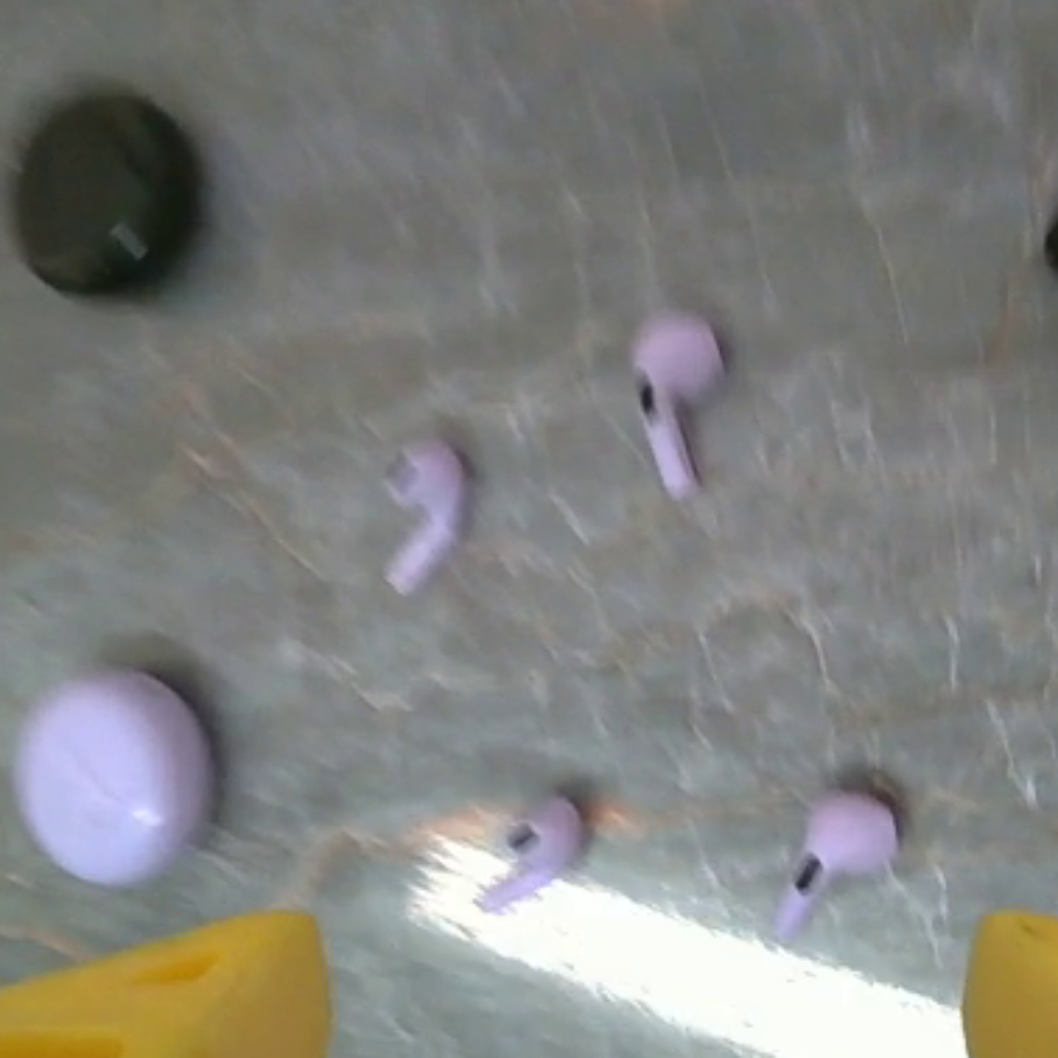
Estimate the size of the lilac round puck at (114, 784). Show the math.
Real span: about 4.8 cm
Endpoints: (114, 673), (114, 883)
Span in the image = 883 - 673 = 210 px
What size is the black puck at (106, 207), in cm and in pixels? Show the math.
Real span: about 4.4 cm
Endpoints: (106, 93), (106, 295)
Span in the image = 295 - 93 = 202 px
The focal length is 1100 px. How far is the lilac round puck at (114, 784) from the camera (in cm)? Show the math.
Depth = focal length * real span / span in the image = 1100 * 4.8 / 210 = 25.1 cm
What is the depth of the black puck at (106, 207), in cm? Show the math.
Depth = focal length * real span / span in the image = 1100 * 4.4 / 202 = 24.0 cm
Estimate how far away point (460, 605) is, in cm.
23.2
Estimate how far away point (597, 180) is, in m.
0.218
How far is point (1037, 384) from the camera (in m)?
0.189
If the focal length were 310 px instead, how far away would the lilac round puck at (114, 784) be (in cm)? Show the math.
Depth = focal length * real span / span in the image = 310 * 4.8 / 210 = 7.1 cm
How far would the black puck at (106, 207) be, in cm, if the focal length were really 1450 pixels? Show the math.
Depth = focal length * real span / span in the image = 1450 * 4.4 / 202 = 31.6 cm
